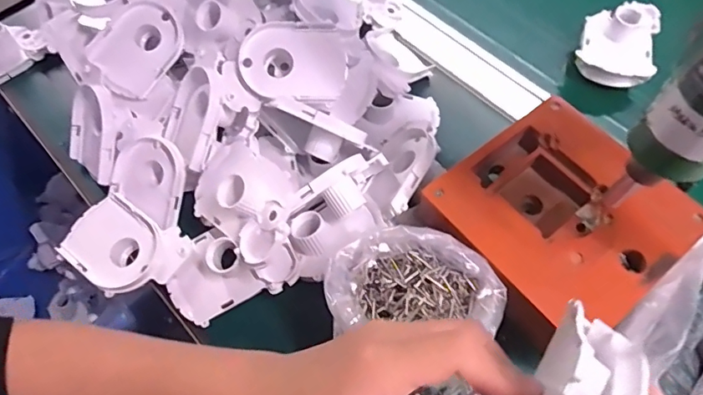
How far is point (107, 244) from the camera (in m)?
0.388
